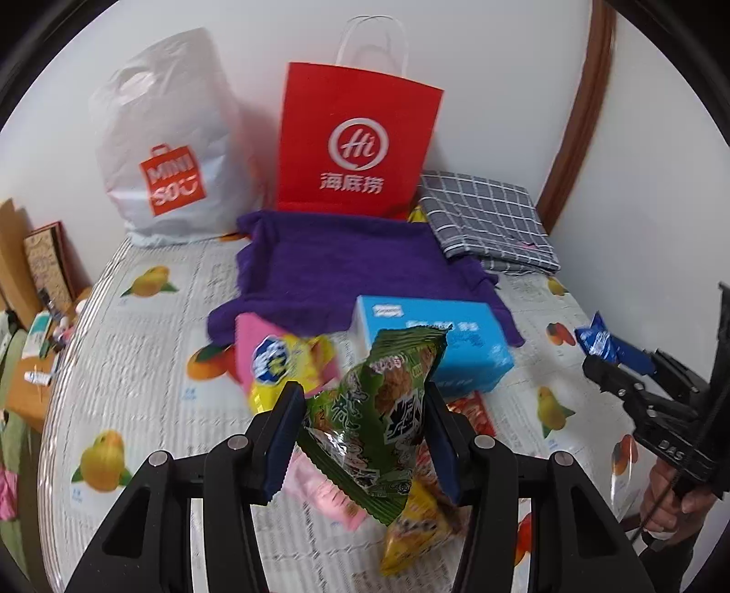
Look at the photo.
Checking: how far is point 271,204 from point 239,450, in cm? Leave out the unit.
46

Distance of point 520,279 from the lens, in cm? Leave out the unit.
48

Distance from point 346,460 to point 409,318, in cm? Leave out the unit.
18

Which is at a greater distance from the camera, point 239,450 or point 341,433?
point 341,433

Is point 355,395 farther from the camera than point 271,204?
no

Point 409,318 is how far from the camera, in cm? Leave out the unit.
26

